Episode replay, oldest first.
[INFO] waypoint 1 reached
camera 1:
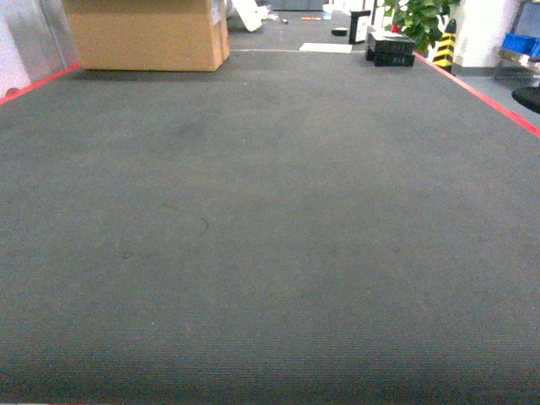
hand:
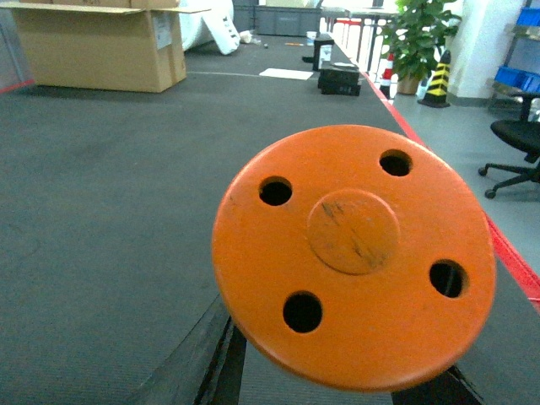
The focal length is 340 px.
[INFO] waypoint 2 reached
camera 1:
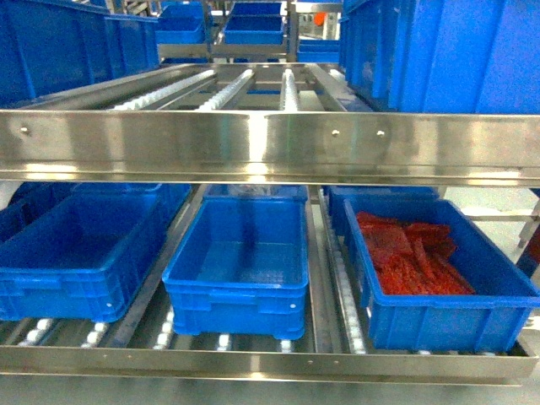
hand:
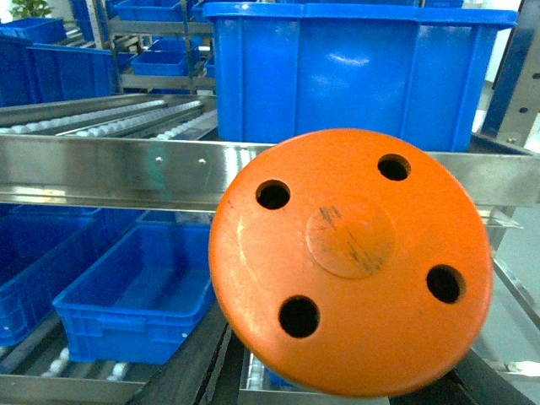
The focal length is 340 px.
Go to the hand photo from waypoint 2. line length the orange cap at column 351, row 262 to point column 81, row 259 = 117.7 centimeters
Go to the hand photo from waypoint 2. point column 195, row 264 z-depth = 111.9 centimeters
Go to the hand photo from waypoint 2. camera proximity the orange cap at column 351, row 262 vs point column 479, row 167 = The orange cap at column 351, row 262
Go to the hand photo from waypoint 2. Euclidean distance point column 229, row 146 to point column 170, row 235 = 75.8 centimeters
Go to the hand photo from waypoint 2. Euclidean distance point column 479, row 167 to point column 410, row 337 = 43.2 centimeters
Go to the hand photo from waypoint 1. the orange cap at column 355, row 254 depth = 7.8 centimeters
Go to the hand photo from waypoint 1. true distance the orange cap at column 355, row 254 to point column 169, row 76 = 128.6 centimeters
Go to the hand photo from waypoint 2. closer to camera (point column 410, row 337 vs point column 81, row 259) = Point column 410, row 337
